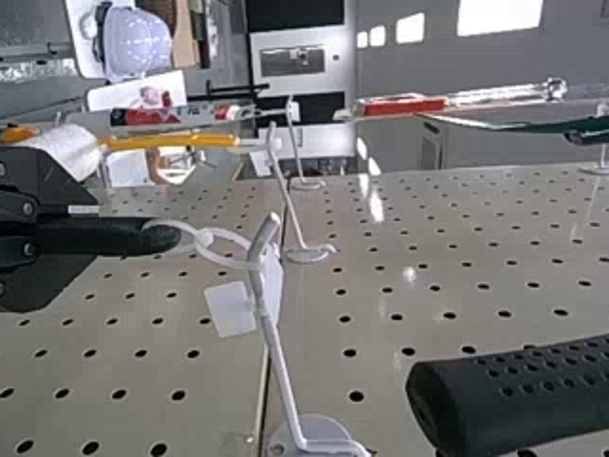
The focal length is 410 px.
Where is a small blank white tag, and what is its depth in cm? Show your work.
Pixel: (231, 303)
Endpoints: (211, 315), (251, 302)
Size in pixels = sqrt((251 - 211)^2 + (315 - 302)^2) = 42 px
Actual size ≈ 1.4 cm
Distance = focal length * actual size / size in pixels = 410 * 1.4 / 42 = 13.7 cm
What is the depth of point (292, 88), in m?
5.428
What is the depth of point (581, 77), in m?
1.905
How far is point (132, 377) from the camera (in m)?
0.205
